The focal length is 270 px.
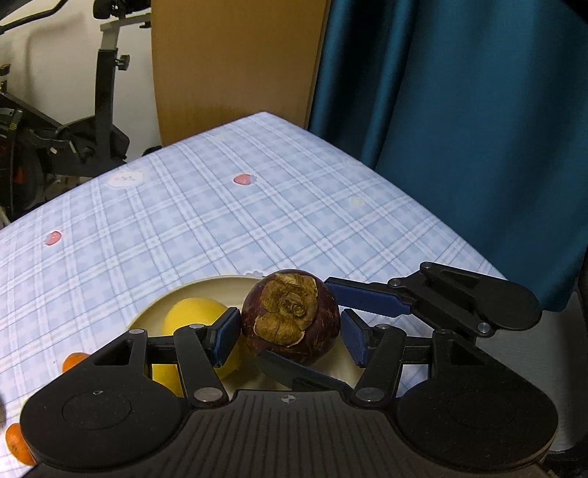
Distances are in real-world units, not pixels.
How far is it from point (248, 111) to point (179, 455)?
537 millimetres

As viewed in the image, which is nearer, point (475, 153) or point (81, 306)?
point (81, 306)

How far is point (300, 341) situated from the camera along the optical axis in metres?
0.125

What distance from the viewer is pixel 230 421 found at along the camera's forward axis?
0.050 m

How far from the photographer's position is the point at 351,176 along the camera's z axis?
366 millimetres

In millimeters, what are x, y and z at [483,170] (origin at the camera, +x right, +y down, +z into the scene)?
(263, -104, 299)

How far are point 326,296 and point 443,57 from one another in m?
0.357

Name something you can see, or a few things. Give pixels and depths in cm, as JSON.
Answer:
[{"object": "yellow lemon", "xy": [190, 312], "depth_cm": 15.2}, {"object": "dried brown cap", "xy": [290, 316], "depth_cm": 12.9}, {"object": "blue plaid tablecloth", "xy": [183, 220], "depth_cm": 27.5}, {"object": "round cream plate", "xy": [205, 290], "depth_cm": 20.3}]

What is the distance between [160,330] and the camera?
17.8 centimetres

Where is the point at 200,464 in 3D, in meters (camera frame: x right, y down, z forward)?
(-0.017, 0.040, 0.036)

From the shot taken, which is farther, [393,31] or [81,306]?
[393,31]

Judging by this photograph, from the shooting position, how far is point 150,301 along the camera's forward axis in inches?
8.24

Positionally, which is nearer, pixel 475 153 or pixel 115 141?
pixel 475 153

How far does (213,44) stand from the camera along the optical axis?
361 mm

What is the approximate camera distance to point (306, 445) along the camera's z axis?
1.69 inches

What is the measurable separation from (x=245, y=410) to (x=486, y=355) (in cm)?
7.4

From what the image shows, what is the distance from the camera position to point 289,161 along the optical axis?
1.219ft

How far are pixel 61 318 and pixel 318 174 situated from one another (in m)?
0.348
